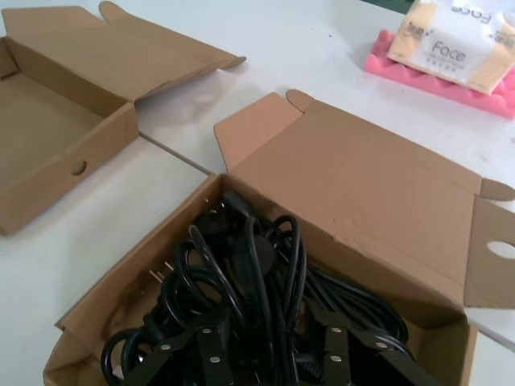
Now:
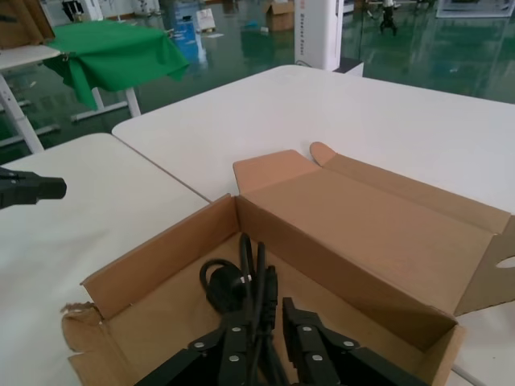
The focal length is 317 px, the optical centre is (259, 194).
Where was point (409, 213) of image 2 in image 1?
[159, 54]
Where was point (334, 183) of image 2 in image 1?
[109, 34]
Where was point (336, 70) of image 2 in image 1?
out of view
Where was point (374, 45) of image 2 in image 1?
out of view
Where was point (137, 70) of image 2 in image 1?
out of view
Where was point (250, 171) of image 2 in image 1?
[22, 18]
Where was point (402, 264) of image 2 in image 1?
[122, 78]
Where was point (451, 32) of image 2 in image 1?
out of view
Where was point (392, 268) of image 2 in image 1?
[112, 80]
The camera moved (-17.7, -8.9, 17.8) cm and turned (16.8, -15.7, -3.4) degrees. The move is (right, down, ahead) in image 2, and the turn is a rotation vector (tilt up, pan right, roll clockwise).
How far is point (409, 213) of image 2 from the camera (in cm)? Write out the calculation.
In image 1: (159, 54)
Lens distortion: small
Corrected for the turn = (159, 54) rotated by (-16.8, 15.7, 3.4) degrees = (258, 156)
Shift in x = 258 − 409 = -151 px
Pixels from centre = 258 − 259 = -1 px
Depth = (focal length × move right − pixels from centre × move ahead) ÷ shift = (317 × (-17.7) − (-1) × 17.8) ÷ (-151) = (-5610.9 − (-17.8)) ÷ (-151) = -5593.1 ÷ (-151) = 37.0 cm
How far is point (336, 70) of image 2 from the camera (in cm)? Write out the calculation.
In image 1: out of view, so can't triangulate
Estimated depth ≈ 242.6 cm
